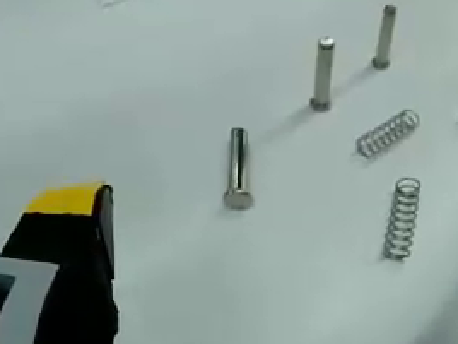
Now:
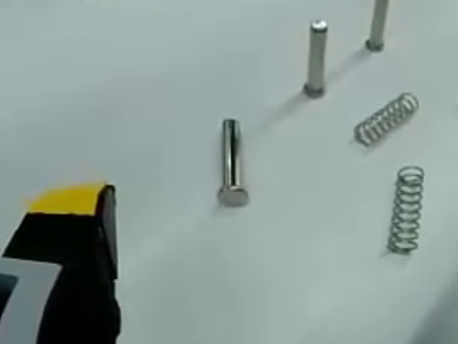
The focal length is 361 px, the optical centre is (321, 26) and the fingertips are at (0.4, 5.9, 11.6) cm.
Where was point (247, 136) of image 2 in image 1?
[254, 145]
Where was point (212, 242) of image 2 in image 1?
[215, 246]
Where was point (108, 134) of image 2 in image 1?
[118, 139]
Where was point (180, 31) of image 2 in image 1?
[192, 44]
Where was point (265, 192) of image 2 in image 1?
[270, 198]
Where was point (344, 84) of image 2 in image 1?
[349, 99]
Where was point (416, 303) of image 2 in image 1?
[412, 310]
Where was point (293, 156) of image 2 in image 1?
[297, 165]
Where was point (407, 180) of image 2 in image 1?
[404, 191]
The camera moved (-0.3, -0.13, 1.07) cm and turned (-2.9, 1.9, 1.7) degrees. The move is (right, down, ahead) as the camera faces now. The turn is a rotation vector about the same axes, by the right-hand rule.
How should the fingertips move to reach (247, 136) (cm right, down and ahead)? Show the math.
In image 1: (254, 145)
Lens distortion: small
Corrected for the turn = (254, 145) rotated by (2.9, -1.9, -1.7) degrees = (246, 128)
Disparity in y = 128 − 136 = -8 px, too small to triangulate
Estimated depth ≈ 22.2 cm
Right of the camera ≈ -4.8 cm
Down from the camera ≈ 7.1 cm
From the fingertips = (right, down, depth) − fingertips = (-4.8, 7.1, 22.2) − (0.4, 5.9, 11.6) = (-5.2, 1.2, 10.6) cm
If I closed now, would that point be between the fingertips? no
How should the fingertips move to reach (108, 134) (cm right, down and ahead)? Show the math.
In image 1: (118, 139)
Lens distortion: too large to triangulate
Estimated depth ≈ 20.7 cm
Right of the camera ≈ -14.4 cm
Down from the camera ≈ 7.3 cm
From the fingertips = (right, down, depth) − fingertips = (-14.4, 7.3, 20.7) − (0.4, 5.9, 11.6) = (-14.8, 1.4, 9.1) cm
If I closed now, would that point be between the fingertips? no
